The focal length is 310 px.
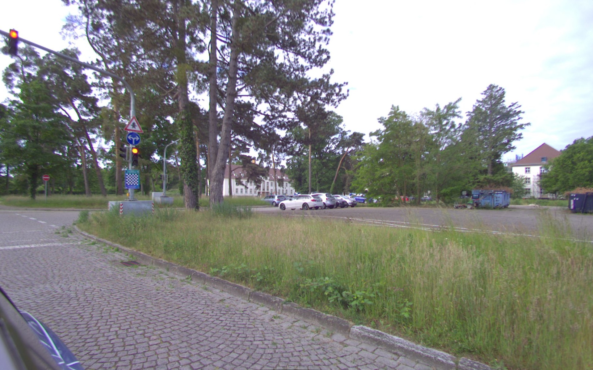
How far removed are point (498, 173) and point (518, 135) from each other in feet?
33.4

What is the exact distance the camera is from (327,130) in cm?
1686

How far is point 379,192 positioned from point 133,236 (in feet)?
92.0

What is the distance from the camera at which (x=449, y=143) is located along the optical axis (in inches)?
1238

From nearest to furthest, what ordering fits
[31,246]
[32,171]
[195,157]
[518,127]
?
[31,246], [195,157], [32,171], [518,127]

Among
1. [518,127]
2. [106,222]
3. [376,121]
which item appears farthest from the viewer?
[518,127]

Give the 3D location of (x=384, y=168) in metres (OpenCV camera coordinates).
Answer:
(9.38, -1.53, 31.14)

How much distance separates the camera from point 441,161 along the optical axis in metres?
29.0

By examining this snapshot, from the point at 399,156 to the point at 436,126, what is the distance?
4.44 metres

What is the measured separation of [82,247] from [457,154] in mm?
28048

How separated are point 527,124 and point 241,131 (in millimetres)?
80714

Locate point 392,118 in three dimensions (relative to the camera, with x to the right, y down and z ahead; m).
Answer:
(10.15, -6.47, 31.10)

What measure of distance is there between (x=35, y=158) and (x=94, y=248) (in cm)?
3353

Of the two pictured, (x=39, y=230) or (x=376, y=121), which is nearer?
(x=39, y=230)

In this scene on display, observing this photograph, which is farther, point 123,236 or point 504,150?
point 504,150

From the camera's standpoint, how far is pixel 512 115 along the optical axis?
76.6 metres

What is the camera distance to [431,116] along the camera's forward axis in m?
30.1

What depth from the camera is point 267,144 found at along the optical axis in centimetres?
2207

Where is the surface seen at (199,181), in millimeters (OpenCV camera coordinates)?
(-5058, -158, 16879)

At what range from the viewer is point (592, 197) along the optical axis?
78.1 ft

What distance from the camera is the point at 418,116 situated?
3216 cm

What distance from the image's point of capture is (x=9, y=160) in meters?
34.5
